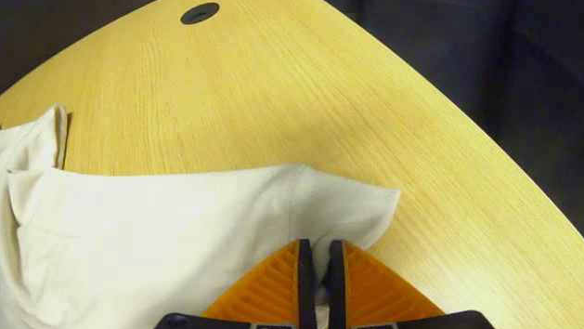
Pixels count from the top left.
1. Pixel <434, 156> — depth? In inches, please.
The camera is 7.0 inches from pixel <434, 156>.
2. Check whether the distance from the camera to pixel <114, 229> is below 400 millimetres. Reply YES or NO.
YES
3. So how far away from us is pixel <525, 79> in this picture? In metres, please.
Its depth is about 0.390 metres.
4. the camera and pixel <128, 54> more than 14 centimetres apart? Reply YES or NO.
YES
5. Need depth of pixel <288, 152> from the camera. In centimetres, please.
19.9 centimetres from the camera.
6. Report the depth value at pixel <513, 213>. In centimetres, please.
Maybe 14.5 centimetres.
